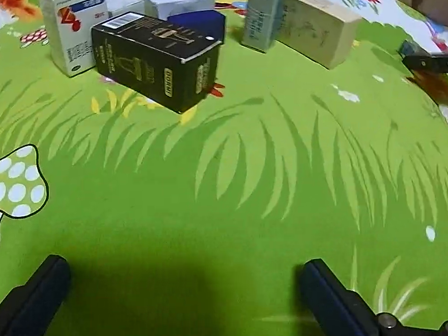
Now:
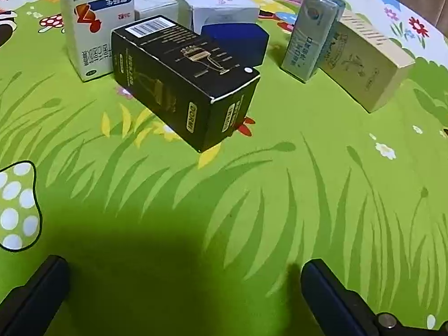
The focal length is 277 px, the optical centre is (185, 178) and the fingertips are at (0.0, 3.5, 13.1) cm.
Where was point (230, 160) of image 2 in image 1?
[208, 116]
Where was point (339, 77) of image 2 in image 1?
[296, 44]
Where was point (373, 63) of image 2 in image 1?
[322, 25]
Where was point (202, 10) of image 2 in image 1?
[165, 5]
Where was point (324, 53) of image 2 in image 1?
[278, 25]
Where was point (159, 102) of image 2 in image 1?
[139, 79]
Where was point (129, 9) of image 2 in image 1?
[103, 9]
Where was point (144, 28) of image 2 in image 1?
[118, 22]
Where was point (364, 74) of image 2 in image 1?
[316, 36]
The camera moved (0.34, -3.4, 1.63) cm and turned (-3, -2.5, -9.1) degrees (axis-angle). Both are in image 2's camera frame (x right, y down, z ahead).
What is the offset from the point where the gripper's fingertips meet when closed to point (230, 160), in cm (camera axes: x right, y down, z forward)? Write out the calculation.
Match in image 1: (208, 116)
Lens distortion: small
Corrected for the turn = (208, 116) rotated by (3, 2.5, 9.1) degrees = (231, 106)
Disparity in y = 106 − 160 = -54 px
Pixels from centre = 106 − 178 = -72 px
Depth = (focal length × move down − pixels from centre × move ahead) / disparity = (277 × (-3.4) − (-72) × 1.63) / (-54) = (-941.8 − (-117.36)) / (-54) = -824.44 / (-54) = 15.3 cm
Right of the camera = (x − centre x) × depth / focal length = (230 − 185) × 15.3 / 277 = 2.5 cm
Down from the camera = (y − centre y) × depth / focal length = (160 − 178) × 15.3 / 277 = -1.0 cm
Offset = (right, down, depth) − fingertips = (2.5, -1.0, 15.3) − (0.0, 3.5, 13.1) = (2.5, -4.5, 2.2) cm
Would the fingertips close on that exact spot? no
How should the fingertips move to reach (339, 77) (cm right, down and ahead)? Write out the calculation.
Match in image 1: (296, 44)
Lens distortion: too large to triangulate
Depth ≈ 19.7 cm
Right of the camera ≈ 13.1 cm
Down from the camera ≈ -8.5 cm
Offset = (right, down, depth) − fingertips = (13.1, -8.5, 19.7) − (0.0, 3.5, 13.1) = (13.1, -12.0, 6.6) cm
Would the fingertips close on that exact spot? no
